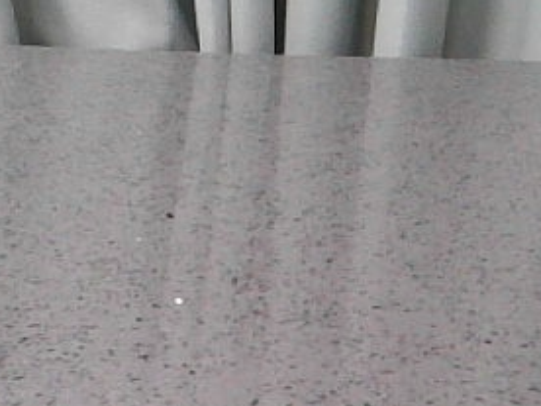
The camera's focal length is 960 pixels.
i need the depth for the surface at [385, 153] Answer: About 45.5 cm from the camera.
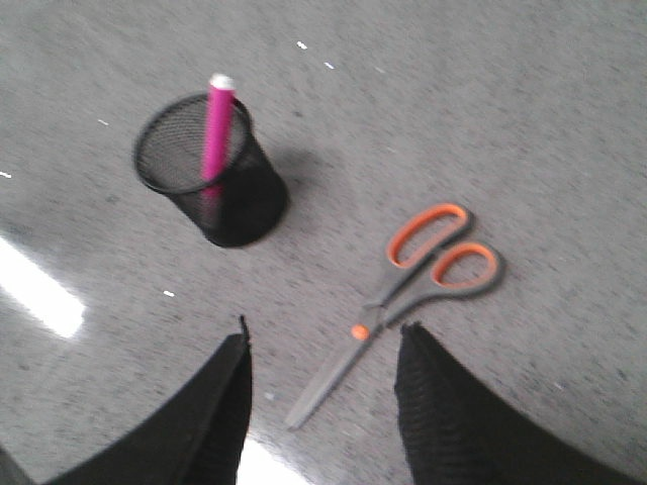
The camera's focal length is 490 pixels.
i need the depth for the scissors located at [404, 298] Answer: About 34.5 cm from the camera.
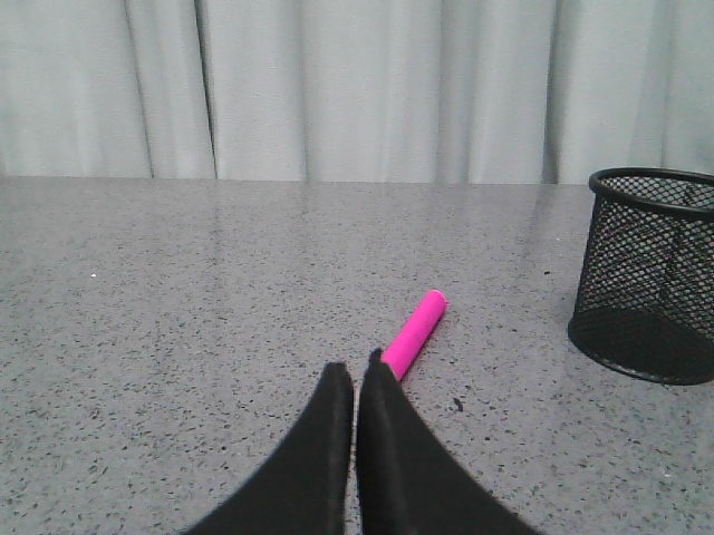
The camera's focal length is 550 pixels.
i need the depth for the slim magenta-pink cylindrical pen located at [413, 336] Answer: About 30.7 cm from the camera.
